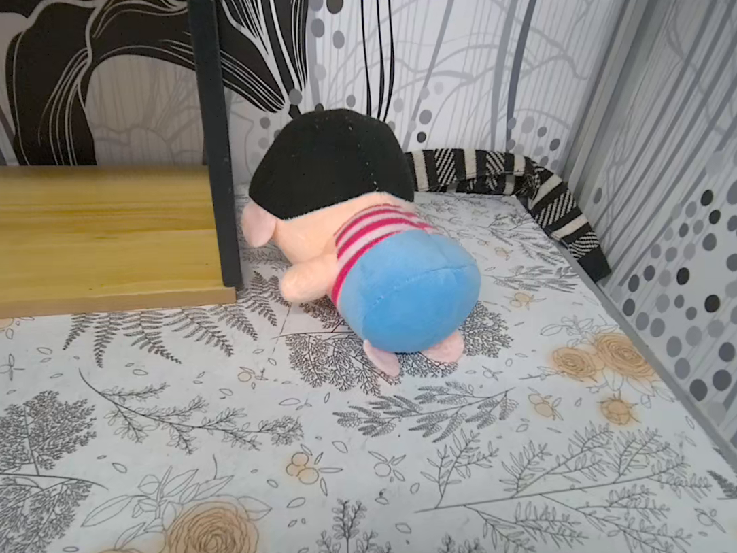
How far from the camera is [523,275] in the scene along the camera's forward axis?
0.377 metres

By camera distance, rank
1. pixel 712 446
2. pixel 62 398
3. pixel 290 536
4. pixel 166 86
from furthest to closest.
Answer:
pixel 166 86 → pixel 712 446 → pixel 62 398 → pixel 290 536

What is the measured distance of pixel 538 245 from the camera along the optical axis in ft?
1.381

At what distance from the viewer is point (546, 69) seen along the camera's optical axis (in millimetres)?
461

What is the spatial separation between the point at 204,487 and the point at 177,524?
0.062 feet

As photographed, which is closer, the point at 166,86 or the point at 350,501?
the point at 350,501

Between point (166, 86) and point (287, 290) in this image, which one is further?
point (166, 86)

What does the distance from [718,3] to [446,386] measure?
34.1cm

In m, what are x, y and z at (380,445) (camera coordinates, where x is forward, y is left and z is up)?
(0.231, -0.006, -0.082)

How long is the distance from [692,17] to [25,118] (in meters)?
0.576

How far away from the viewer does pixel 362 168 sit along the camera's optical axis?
29.9 centimetres

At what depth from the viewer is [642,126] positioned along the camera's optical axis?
43.6cm

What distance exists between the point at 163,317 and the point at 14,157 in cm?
28.6

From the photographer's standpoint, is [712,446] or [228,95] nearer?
[712,446]

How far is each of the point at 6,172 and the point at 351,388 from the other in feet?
1.243

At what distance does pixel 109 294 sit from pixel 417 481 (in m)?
0.223

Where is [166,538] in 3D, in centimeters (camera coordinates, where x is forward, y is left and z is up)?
(18.1, 8.6, -10.4)

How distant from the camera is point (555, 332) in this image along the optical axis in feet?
1.062

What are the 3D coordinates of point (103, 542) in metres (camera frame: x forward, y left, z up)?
(0.176, 0.111, -0.103)

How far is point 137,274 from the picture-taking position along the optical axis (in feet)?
1.023

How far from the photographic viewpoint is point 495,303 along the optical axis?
343 mm

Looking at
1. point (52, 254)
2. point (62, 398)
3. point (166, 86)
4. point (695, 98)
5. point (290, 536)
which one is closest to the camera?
point (290, 536)

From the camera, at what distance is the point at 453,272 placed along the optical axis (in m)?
0.256
